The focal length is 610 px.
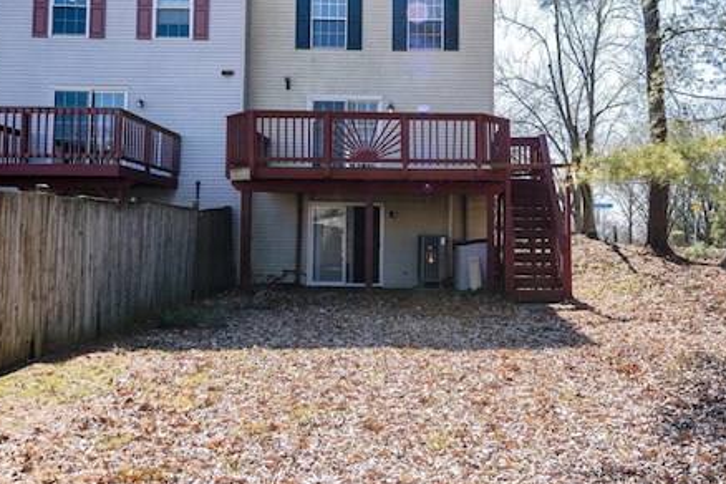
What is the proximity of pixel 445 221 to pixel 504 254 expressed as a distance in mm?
3032

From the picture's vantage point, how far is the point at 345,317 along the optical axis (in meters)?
9.65

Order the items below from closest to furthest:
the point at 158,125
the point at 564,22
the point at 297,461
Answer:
the point at 297,461 → the point at 158,125 → the point at 564,22

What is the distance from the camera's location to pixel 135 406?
205 inches

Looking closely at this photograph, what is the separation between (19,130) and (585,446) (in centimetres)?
1275

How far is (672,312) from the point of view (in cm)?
907

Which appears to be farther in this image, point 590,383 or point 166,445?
point 590,383

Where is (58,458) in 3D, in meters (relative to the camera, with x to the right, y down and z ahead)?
(-1.91, 1.37, 4.13)

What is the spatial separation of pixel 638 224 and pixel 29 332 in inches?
1753

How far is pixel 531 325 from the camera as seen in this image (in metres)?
8.65

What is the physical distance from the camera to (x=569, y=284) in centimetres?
1057

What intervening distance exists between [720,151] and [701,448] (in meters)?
6.76

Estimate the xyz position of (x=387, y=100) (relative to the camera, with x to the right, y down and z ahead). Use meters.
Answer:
(0.58, -3.28, 13.91)

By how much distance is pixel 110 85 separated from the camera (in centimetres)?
1434

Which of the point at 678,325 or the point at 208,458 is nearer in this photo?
the point at 208,458

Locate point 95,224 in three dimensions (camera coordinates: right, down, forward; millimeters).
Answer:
(-3388, -234, 8158)

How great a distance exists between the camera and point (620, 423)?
14.7 ft

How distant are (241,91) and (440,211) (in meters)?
5.29

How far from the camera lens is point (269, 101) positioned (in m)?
14.3

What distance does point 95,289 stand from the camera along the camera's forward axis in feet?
26.8

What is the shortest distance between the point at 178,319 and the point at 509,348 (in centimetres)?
466

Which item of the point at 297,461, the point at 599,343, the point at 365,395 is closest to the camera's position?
the point at 297,461

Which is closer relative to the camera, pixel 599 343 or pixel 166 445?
pixel 166 445
